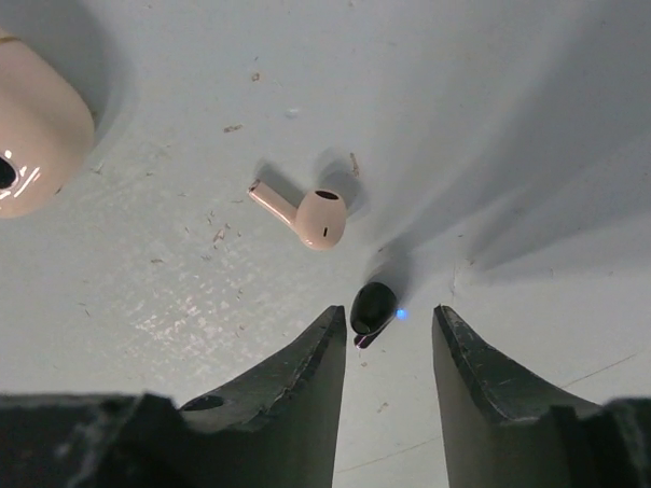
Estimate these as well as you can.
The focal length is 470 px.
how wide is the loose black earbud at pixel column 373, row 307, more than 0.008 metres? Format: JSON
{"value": true}

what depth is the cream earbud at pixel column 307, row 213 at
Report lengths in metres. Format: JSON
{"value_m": 0.14}

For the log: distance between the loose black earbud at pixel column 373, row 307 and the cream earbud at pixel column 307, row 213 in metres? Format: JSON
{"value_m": 0.04}

